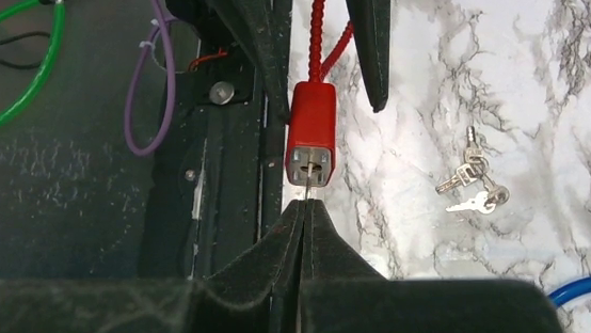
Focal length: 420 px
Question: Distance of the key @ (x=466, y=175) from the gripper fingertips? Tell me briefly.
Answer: The gap from the gripper tips to the key @ (x=466, y=175) is around 0.291m.

